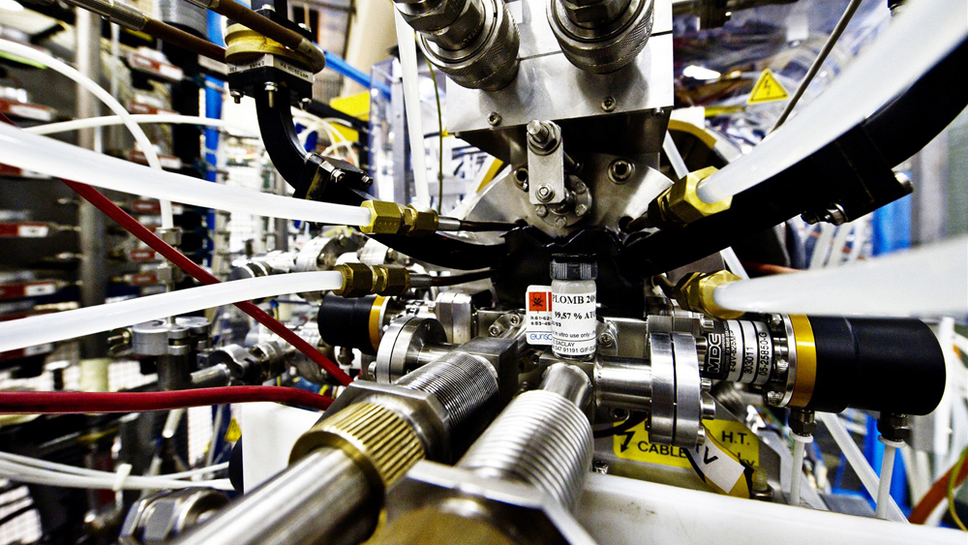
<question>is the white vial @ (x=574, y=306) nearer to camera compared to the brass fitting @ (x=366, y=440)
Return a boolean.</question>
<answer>false</answer>
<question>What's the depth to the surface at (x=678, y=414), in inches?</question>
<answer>It's roughly 9.1 in from the lens.</answer>
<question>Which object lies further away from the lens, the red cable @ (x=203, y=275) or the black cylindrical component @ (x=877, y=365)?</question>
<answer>It's the red cable.</answer>
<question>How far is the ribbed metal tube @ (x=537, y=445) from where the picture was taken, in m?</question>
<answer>Roughly 0.154 m from the viewpoint.</answer>
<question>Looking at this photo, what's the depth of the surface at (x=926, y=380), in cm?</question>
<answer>I'd estimate 23.6 cm.</answer>
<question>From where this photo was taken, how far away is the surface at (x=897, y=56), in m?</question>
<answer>Somewhere near 0.130 m.</answer>
